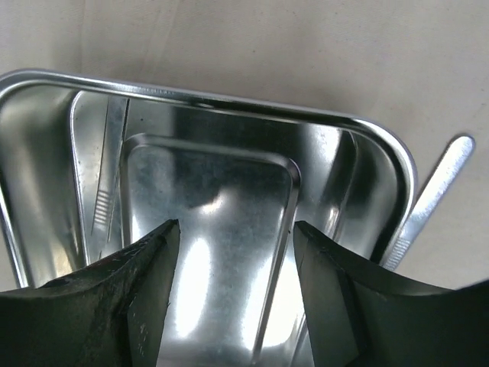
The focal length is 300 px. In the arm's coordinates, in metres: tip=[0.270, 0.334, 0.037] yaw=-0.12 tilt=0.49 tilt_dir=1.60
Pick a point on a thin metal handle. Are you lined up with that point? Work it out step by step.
Thin metal handle: at (459, 151)
Where the gripper would land: (239, 212)
Offset right in the image ≈ 0.104 m
Offset up in the image ≈ 0.038 m
Image right, in the arm's axes = (cos(yaw), sin(yaw)) = (cos(-0.12), sin(-0.12)) = (0.993, -0.120)
Image up, in the arm's axes = (-sin(yaw), cos(yaw)) = (0.120, 0.993)
Move = offset right × image right + offset up × image up = 0.104 × (0.993, -0.120) + 0.038 × (0.120, 0.993) = (0.108, 0.025) m
New position = tip + move = (0.270, 0.334) + (0.108, 0.025) = (0.378, 0.359) m
Length of the move = √(0.108² + 0.025²) = 0.111 m
Lined up (within 0.02 m)? 0.111 ≥ 0.02, so no
